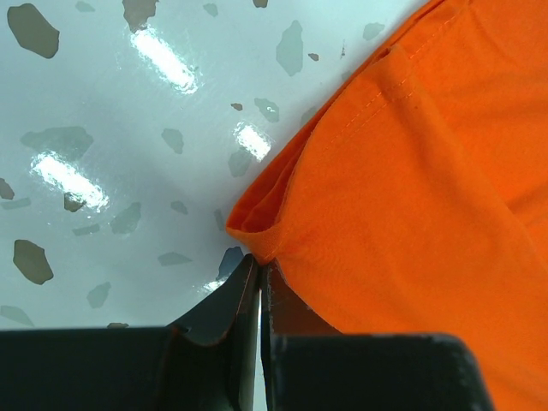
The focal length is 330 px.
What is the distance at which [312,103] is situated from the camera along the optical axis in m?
0.156

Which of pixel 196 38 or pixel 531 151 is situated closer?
pixel 196 38

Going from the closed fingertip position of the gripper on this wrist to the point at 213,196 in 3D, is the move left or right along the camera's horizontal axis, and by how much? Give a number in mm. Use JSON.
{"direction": "left", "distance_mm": 22}

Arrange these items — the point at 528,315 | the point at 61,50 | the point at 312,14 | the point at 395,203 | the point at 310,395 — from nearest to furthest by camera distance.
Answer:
the point at 310,395 < the point at 61,50 < the point at 312,14 < the point at 395,203 < the point at 528,315

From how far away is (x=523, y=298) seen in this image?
21.1cm

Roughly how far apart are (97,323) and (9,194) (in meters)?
0.067

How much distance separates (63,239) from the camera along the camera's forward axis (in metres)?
0.142

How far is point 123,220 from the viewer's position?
0.480 feet

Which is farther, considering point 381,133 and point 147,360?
point 381,133

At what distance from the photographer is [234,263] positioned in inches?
6.45

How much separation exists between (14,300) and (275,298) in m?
0.124

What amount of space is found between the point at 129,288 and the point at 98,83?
0.090 m

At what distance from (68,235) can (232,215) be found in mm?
71

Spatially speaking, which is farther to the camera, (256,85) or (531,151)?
(531,151)

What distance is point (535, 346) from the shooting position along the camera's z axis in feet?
0.735

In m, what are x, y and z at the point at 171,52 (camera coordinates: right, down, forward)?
(-0.044, -0.064, 0.136)

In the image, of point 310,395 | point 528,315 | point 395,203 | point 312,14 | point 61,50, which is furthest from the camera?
point 528,315

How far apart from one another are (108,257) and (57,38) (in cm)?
9.0

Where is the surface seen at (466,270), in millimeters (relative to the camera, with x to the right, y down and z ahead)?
(109, 36, 193)

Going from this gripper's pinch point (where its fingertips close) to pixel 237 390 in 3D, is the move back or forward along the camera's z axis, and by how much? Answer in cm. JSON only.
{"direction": "back", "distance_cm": 8.4}

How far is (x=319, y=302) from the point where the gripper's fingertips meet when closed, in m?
0.044

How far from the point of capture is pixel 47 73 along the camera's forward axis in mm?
127

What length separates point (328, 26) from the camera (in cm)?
15.0

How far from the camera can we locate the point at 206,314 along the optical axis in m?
0.083

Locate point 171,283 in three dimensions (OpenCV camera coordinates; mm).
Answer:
(-51, 36, 158)

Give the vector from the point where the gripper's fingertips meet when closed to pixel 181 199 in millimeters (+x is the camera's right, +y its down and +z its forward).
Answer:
(-36, -29, 2)

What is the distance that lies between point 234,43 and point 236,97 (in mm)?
22
